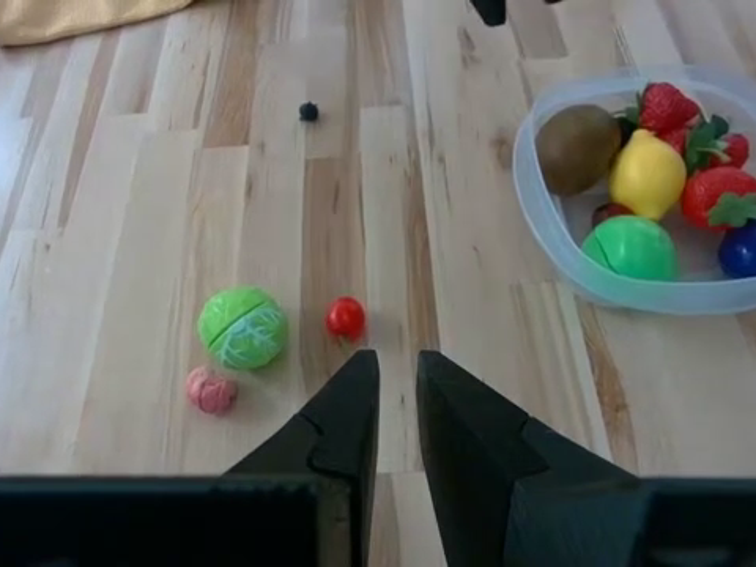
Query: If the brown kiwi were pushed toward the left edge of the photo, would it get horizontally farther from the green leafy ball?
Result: no
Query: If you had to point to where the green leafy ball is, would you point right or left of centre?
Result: left
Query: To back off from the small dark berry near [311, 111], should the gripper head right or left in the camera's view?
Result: right
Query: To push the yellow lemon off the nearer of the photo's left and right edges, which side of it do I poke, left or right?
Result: left
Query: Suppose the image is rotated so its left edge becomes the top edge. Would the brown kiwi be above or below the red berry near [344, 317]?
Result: below
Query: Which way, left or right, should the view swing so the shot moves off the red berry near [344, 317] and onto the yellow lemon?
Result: right
